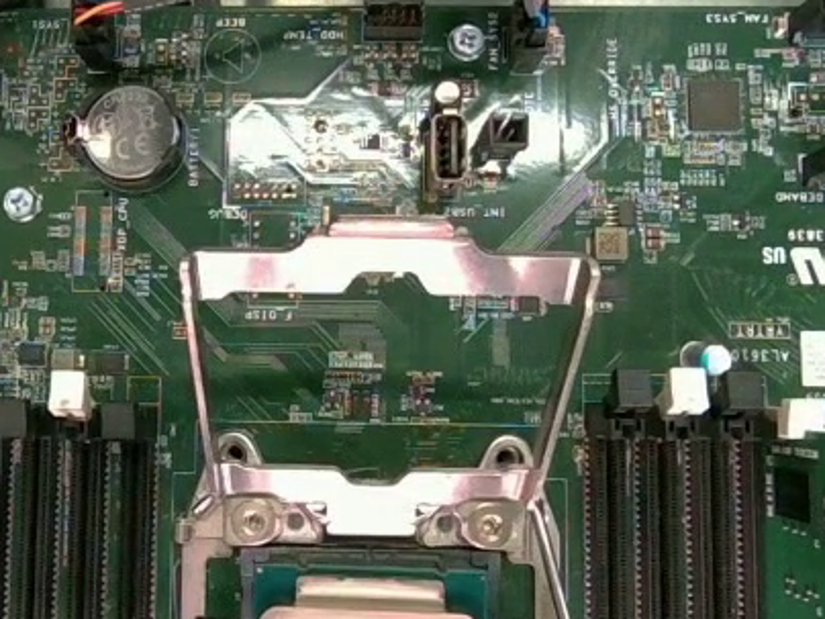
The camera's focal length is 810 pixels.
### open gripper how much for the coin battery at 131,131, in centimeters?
Something like 2.3 cm.

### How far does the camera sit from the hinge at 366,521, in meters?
0.158 m from the camera.

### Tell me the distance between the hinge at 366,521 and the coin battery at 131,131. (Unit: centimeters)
They're about 9.2 cm apart.

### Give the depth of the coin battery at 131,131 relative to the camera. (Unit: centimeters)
16.8 cm.

